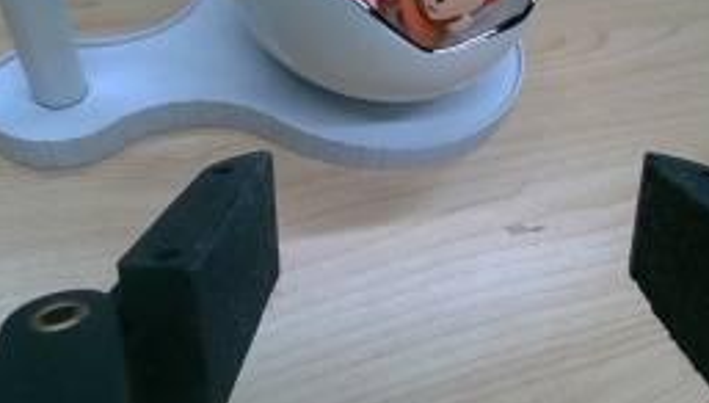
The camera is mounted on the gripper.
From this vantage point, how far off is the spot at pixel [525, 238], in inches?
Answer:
Close to 10 in.
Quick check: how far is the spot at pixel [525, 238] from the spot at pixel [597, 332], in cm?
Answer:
Approximately 5 cm.
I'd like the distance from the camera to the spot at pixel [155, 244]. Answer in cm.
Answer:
Depth: 7 cm.
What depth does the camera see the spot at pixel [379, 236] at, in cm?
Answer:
Its depth is about 25 cm.
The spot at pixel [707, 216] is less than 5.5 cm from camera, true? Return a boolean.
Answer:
false
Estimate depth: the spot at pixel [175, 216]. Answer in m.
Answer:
I'd estimate 0.08 m.
